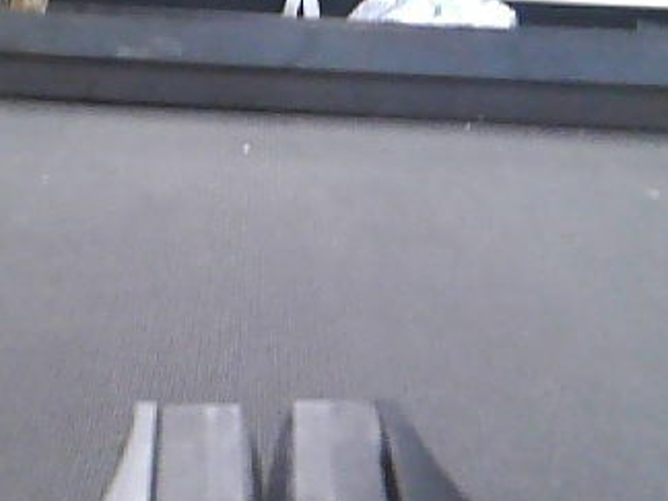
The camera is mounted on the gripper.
Prompt: Tell which is farther away: point (147,62) or point (481,436).
Response: Point (147,62).

Prompt: What's the depth to point (374,201)?
Response: 0.716 m.

Prompt: How far off is point (664,79) from whoever took this picture?
Response: 0.930 m.

Prompt: Check whether the distance from the camera to point (50,211) is below 1 m. (Y/N)
Response: Y.

Prompt: depth check: point (493,283) vs point (353,409), which is farther
Response: Point (493,283).

Prompt: How far would I have to move to get from point (374,201) to point (481,436) in a straight line?
Response: 0.298 m.

